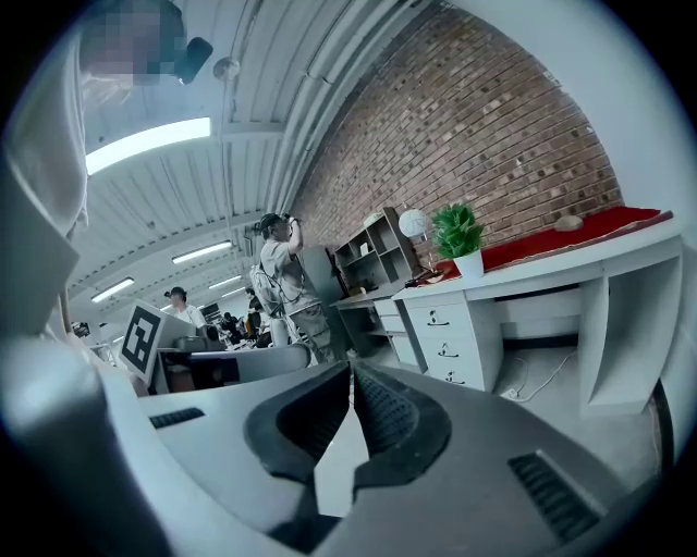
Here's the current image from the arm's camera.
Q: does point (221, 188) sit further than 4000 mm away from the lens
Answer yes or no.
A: no
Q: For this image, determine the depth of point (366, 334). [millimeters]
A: Point (366, 334) sits about 1850 mm away.
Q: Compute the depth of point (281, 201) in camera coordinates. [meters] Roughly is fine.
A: The camera is 2.41 m from point (281, 201).
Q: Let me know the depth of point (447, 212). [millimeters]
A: Around 571 mm.
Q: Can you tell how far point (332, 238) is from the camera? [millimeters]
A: Maybe 2112 mm.
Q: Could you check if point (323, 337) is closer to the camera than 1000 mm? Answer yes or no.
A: no
